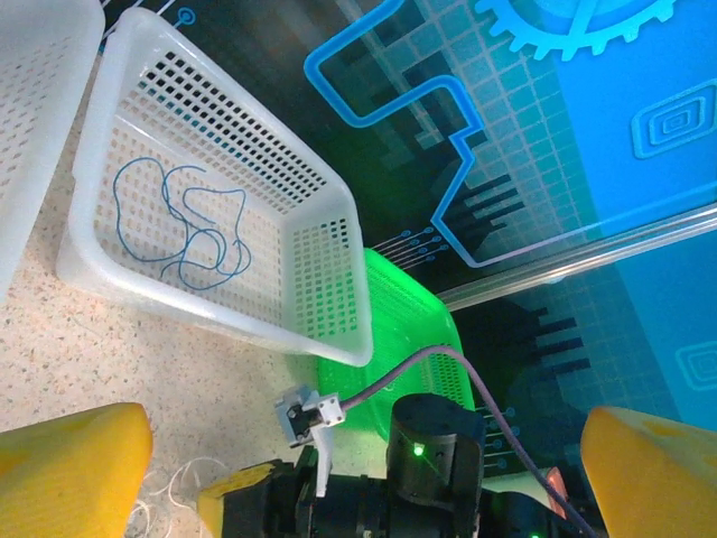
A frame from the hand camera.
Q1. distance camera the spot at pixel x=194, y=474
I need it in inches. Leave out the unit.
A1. 15.0

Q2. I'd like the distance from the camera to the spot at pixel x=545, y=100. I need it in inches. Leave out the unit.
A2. 23.1

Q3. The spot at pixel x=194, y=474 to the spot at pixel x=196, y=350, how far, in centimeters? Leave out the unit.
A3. 11.2

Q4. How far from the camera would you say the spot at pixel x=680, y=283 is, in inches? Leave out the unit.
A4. 31.5

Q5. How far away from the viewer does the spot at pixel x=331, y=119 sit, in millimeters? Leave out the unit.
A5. 585

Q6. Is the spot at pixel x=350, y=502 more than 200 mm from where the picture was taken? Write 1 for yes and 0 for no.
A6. 1

